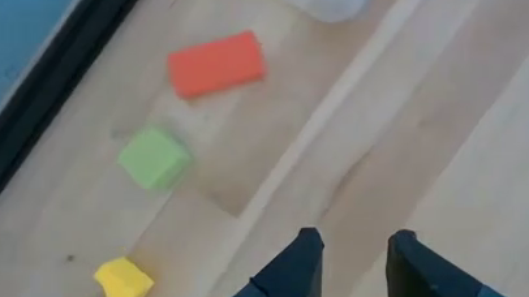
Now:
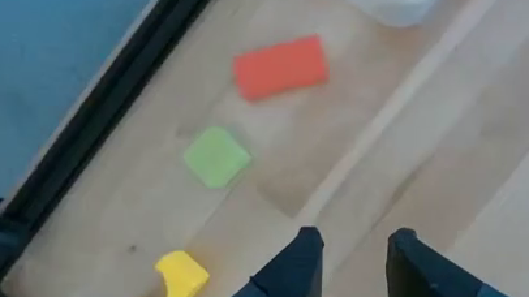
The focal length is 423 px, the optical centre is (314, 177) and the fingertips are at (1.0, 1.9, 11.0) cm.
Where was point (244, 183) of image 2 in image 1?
[185, 184]
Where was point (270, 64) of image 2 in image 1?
[205, 61]
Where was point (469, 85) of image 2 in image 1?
[405, 78]
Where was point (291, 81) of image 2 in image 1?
[227, 78]
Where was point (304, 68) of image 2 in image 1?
[240, 64]
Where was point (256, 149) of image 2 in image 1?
[195, 149]
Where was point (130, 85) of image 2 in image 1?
[59, 85]
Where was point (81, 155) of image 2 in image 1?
[8, 162]
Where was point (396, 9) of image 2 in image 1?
[329, 4]
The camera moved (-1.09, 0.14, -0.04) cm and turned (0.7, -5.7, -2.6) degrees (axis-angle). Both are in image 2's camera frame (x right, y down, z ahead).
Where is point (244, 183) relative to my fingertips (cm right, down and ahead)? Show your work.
Match in image 1: (185, 184)
Lens distortion: small
Without the rotation = (185, 184) rotated by (-0.7, 5.7, 2.6) degrees = (229, 184)
Disparity in x = 229 - 244 = -15 px
Pixels from centre = 229 - 314 = -85 px
Depth = (focal length · move right - pixels from centre · move ahead) / disparity = (423 · (-1.09) - (-85) · (-0.04)) / (-15) = (-461.07 - 3.4) / (-15) = -464.47 / (-15) = 31.0 cm
Right of the camera = (x - centre x) · depth / focal length = (244 - 314) · 31.0 / 423 = -5.1 cm
Down from the camera = (y - centre y) · depth / focal length = (183 - 177) · 31.0 / 423 = 0.4 cm
Offset = (right, down, depth) - fingertips = (-5.1, 0.4, 31.0) - (1.0, 1.9, 11.0) = (-6.1, -1.5, 20.0) cm
If I closed now, would that point be between the fingertips? no
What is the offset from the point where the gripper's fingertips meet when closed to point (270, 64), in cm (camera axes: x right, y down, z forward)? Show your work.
Match in image 1: (205, 61)
Lens distortion: small
Without the rotation = (205, 61) rotated by (-0.7, 5.7, 2.6) degrees = (254, 65)
Disparity in x = 254 - 270 = -16 px
Pixels from centre = 254 - 314 = -60 px
Depth = (focal length · move right - pixels from centre · move ahead) / disparity = (423 · (-1.09) - (-60) · (-0.04)) / (-16) = (-461.07 - 2.4) / (-16) = -463.47 / (-16) = 29.0 cm
Right of the camera = (x - centre x) · depth / focal length = (270 - 314) · 29.0 / 423 = -3.0 cm
Down from the camera = (y - centre y) · depth / focal length = (64 - 177) · 29.0 / 423 = -7.7 cm
Offset = (right, down, depth) - fingertips = (-3.0, -7.7, 29.0) - (1.0, 1.9, 11.0) = (-4.0, -9.6, 18.0) cm
If I closed now, would that point be between the fingertips? no
